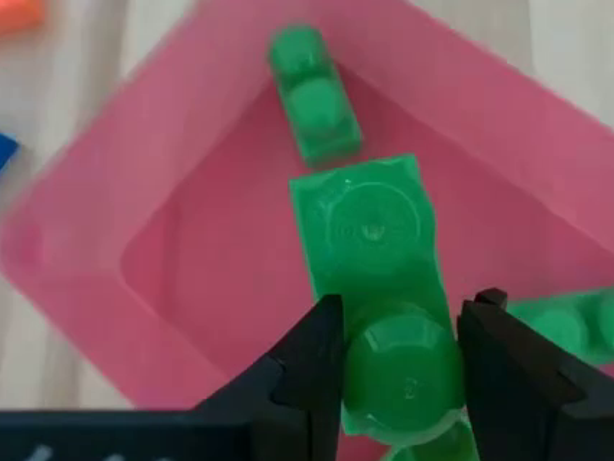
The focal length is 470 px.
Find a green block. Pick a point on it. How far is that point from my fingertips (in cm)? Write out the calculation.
Where the fingertips would meet: pixel (392, 313), depth ≈ 10.9 cm
Green block: pixel (314, 98), depth ≈ 21.0 cm
Ahead = object depth - fingertip depth = 21.0 - 10.9 = 10.1 cm
Right of the fingertips ≈ -2.6 cm
Down from the fingertips ≈ -7.9 cm
Straight-line distance = sqrt(ahead^2 + right^2 + down^2) = sqrt(10.1^2 + (-2.6)^2 + (-7.9)^2) = 13.1 cm
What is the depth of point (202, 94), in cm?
22.5
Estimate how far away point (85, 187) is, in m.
0.203
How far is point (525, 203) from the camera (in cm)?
22.9
